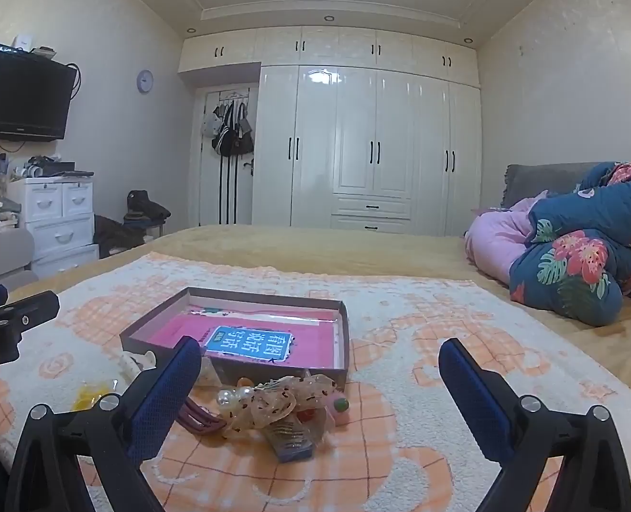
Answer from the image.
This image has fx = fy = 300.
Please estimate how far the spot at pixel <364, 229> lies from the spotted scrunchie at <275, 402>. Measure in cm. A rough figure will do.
Approximately 277 cm.
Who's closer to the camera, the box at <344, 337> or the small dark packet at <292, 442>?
The small dark packet.
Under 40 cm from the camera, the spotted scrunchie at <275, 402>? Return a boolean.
True
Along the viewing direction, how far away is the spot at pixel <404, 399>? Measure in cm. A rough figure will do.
Approximately 30 cm.
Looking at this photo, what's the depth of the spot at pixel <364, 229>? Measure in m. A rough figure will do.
Approximately 2.89 m.
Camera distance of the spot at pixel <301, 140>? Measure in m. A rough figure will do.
Approximately 2.75 m.
